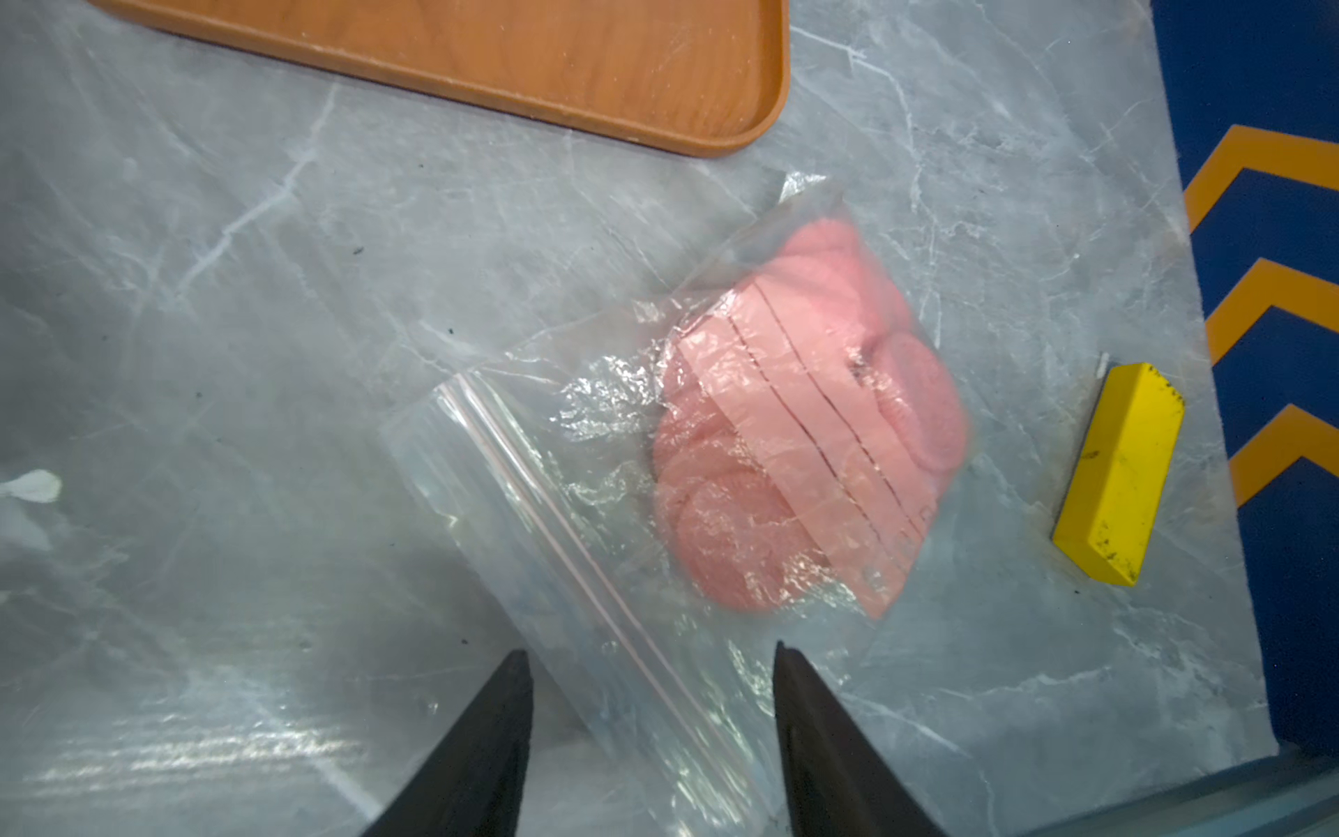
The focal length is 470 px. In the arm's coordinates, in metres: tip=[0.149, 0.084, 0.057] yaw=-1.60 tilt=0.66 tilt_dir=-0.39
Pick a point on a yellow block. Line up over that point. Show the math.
Yellow block: at (1109, 513)
Where the gripper would land: (612, 611)
Gap right in the picture ≈ 0.201 m
Gap up in the picture ≈ 0.027 m
Picture right, in the arm's axes = (cos(yaw), sin(yaw)) = (cos(-1.60), sin(-1.60)) = (-0.029, -1.000)
Picture up, in the arm's axes = (-sin(yaw), cos(yaw)) = (1.000, -0.029)
Move = gap right × picture right + gap up × picture up = 0.201 × (-0.029, -1.000) + 0.027 × (1.000, -0.029) = (0.021, -0.202) m
Goal = tip + move = (0.149, 0.084) + (0.021, -0.202) = (0.170, -0.118) m
Distance to move = √(0.021² + (-0.202)²) = 0.203 m
Already lined up (within 0.02 m)? 0.203 ≥ 0.02, so no
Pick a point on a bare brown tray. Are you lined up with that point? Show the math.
Bare brown tray: at (667, 74)
Where the gripper would land: (612, 611)
Gap right in the picture ≈ 0.015 m
Gap up in the picture ≈ 0.173 m
Picture right, in the arm's axes = (cos(yaw), sin(yaw)) = (cos(-1.60), sin(-1.60)) = (-0.029, -1.000)
Picture up, in the arm's axes = (-sin(yaw), cos(yaw)) = (1.000, -0.029)
Move = gap right × picture right + gap up × picture up = 0.015 × (-0.029, -1.000) + 0.173 × (1.000, -0.029) = (0.173, -0.020) m
Goal = tip + move = (0.149, 0.084) + (0.173, -0.020) = (0.322, 0.064) m
Distance to move = √(0.173² + (-0.020)²) = 0.174 m
Lined up (within 0.02 m)? 0.174 ≥ 0.02, so no
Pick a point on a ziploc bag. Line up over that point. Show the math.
Ziploc bag: at (685, 475)
Where the gripper would land: (612, 611)
Gap right in the picture ≈ 0.016 m
Gap up in the picture ≈ 0.038 m
Picture right, in the arm's axes = (cos(yaw), sin(yaw)) = (cos(-1.60), sin(-1.60)) = (-0.029, -1.000)
Picture up, in the arm's axes = (-sin(yaw), cos(yaw)) = (1.000, -0.029)
Move = gap right × picture right + gap up × picture up = 0.016 × (-0.029, -1.000) + 0.038 × (1.000, -0.029) = (0.038, -0.017) m
Goal = tip + move = (0.149, 0.084) + (0.038, -0.017) = (0.187, 0.067) m
Distance to move = √(0.038² + (-0.017)²) = 0.042 m
Already lined up (within 0.02 m)? 0.042 ≥ 0.02, so no
